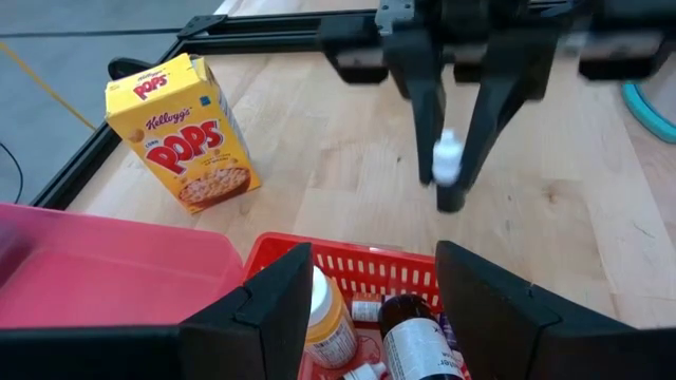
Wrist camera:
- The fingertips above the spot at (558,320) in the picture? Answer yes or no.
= Yes.
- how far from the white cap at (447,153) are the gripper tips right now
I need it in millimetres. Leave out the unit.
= 85
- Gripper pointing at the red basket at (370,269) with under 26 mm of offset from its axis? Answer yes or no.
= No.
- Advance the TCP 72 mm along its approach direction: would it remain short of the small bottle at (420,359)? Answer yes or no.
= No.
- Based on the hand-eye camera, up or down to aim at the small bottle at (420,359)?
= down
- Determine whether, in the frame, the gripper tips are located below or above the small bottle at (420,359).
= Above.
